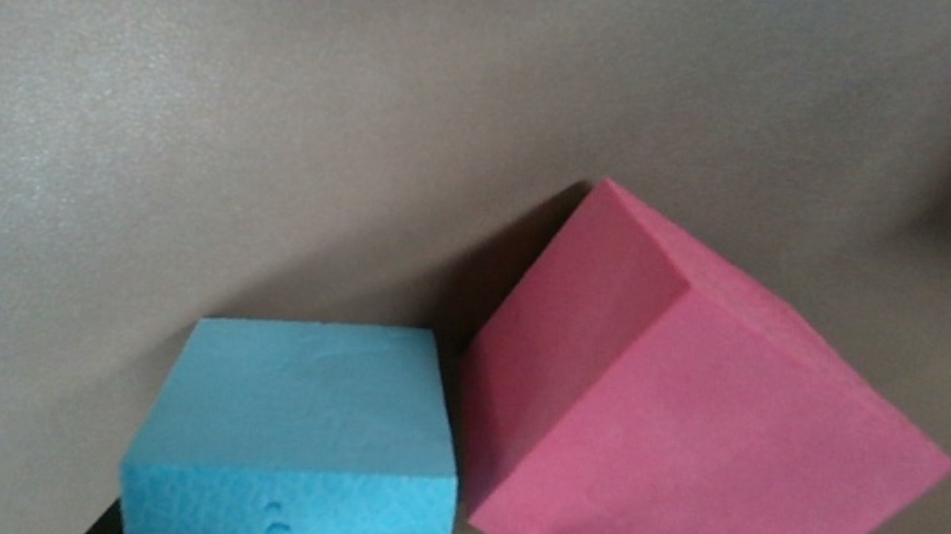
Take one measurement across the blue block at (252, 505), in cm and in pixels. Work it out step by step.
Physical size ≈ 5.9 cm
Edge pixels: (121, 505), (456, 505)
Size in the image = 456 - 121 = 335 px
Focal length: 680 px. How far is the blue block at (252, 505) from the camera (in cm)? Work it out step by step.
Distance = focal length * physical size / size in the image = 680 * 5.9 / 335 = 12.0 cm
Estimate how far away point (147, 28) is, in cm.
14.5
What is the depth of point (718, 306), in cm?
10.8
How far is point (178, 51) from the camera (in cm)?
14.7
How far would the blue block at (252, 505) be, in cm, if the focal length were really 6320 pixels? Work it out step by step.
Distance = focal length * physical size / size in the image = 6320 * 5.9 / 335 = 111.3 cm
